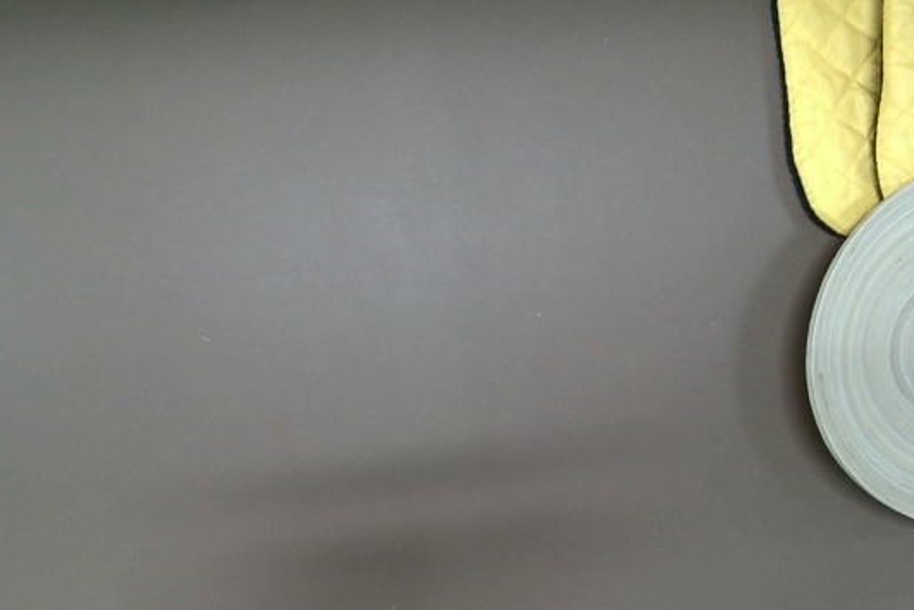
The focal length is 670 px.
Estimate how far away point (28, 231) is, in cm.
55.2
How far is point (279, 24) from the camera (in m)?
0.534
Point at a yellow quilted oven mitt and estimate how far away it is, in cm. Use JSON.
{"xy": [828, 7], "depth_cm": 51.4}
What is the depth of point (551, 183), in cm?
54.5
